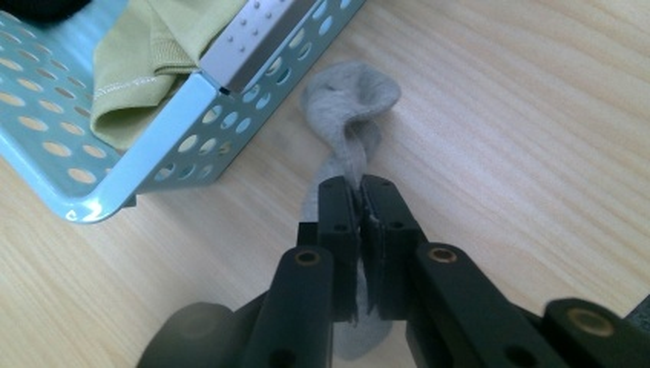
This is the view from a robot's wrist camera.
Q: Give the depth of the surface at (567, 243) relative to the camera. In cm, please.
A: 15.1 cm
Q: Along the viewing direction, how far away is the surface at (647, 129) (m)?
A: 0.146 m
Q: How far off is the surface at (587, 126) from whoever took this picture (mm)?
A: 150 mm
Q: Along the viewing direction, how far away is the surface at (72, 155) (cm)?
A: 12.5 cm
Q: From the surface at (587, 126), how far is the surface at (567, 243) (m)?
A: 0.054 m
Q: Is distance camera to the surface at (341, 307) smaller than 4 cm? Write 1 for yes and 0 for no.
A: 0
